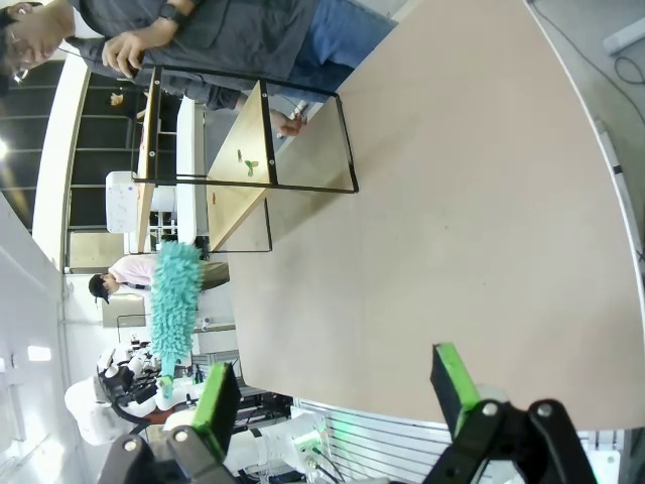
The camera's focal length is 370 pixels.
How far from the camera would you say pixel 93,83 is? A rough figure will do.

586 cm

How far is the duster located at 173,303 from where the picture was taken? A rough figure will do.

72 cm

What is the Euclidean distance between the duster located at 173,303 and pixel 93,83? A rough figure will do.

769 cm

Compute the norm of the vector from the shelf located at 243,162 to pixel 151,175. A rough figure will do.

22 cm

